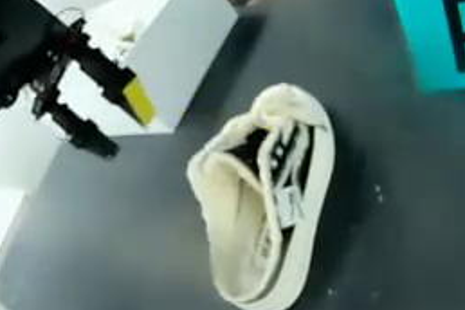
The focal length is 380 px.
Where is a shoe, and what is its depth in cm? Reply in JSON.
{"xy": [262, 175], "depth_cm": 33.0}
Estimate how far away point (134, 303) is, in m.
0.456
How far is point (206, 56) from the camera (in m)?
0.634
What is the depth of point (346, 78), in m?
0.450
